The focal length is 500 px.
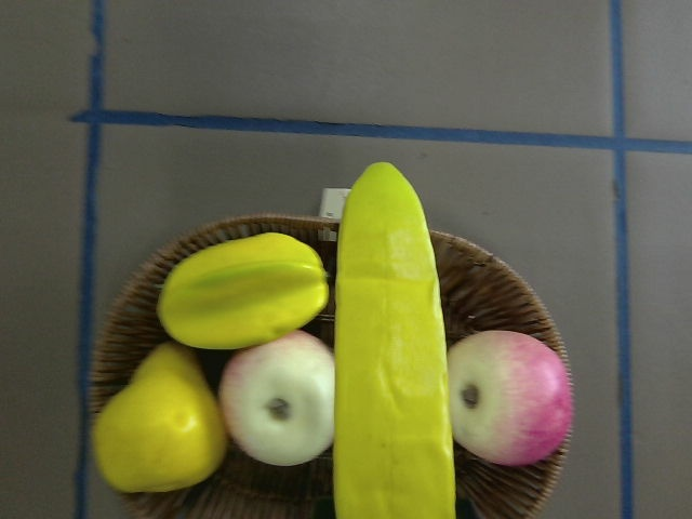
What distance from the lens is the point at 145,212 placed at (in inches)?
15.69

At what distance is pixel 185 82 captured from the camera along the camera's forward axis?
1.328ft

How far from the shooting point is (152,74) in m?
0.405

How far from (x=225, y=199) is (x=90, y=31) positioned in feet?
0.586

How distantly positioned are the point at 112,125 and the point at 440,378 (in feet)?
1.238

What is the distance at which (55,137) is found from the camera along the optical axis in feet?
1.320

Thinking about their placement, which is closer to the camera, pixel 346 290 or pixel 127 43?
pixel 346 290

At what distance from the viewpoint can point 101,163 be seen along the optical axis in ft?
1.315

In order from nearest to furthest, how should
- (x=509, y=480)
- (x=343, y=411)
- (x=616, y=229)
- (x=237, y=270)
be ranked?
1. (x=343, y=411)
2. (x=237, y=270)
3. (x=509, y=480)
4. (x=616, y=229)

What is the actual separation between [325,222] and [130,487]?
7.77 inches

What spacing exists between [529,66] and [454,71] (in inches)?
2.38

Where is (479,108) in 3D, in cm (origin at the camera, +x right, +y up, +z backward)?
(10.6, 12.0, -40.2)

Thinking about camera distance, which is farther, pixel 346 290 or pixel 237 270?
pixel 237 270

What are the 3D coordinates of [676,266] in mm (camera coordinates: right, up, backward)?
(259, -7, -393)

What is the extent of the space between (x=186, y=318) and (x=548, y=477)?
0.240 metres

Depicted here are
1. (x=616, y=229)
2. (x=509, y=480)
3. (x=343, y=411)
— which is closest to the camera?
(x=343, y=411)

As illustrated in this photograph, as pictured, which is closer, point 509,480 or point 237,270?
point 237,270

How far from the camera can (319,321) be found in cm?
34.0

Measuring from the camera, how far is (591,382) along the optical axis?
1.275ft

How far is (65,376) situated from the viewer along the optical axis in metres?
0.390

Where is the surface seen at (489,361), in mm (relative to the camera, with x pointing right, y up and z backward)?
(84, -62, -297)

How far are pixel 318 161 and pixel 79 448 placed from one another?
0.291 meters

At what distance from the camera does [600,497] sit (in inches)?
15.12
